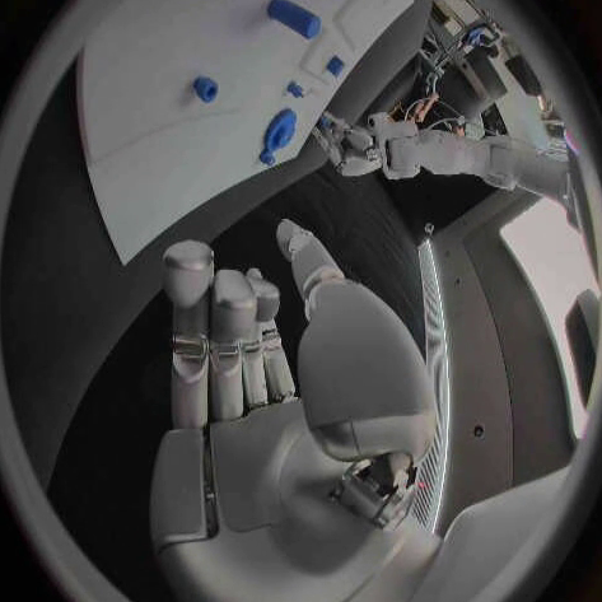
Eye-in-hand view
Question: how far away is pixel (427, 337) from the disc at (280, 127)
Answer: About 1.916 m.

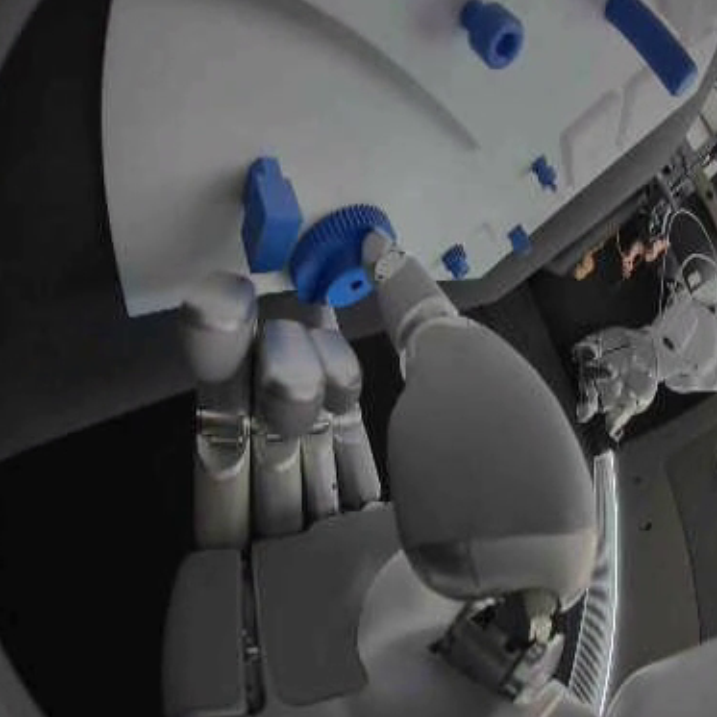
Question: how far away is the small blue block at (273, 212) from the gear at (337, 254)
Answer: About 0.062 m.

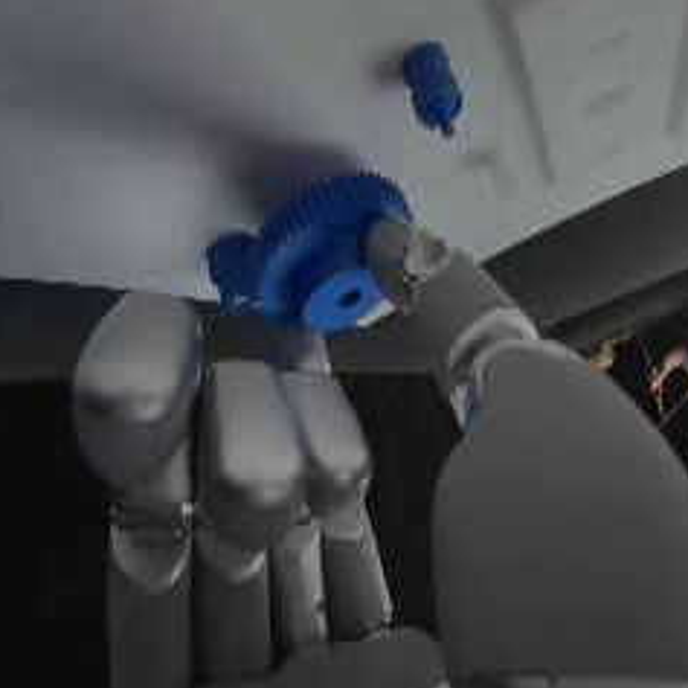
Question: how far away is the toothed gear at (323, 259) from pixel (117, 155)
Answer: About 0.067 m.

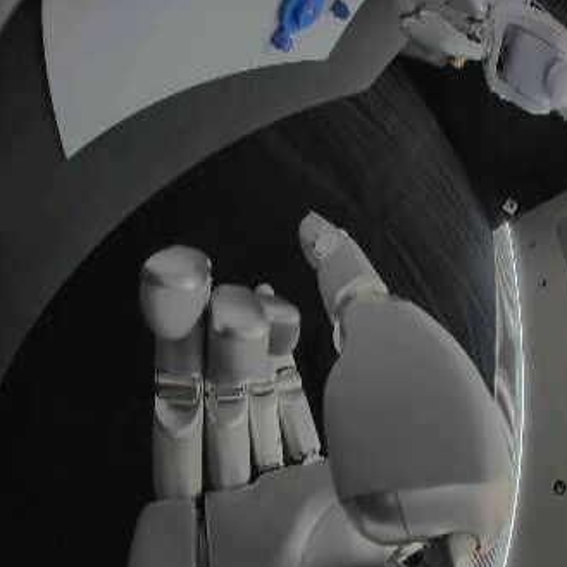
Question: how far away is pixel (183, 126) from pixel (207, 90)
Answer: About 0.043 m.

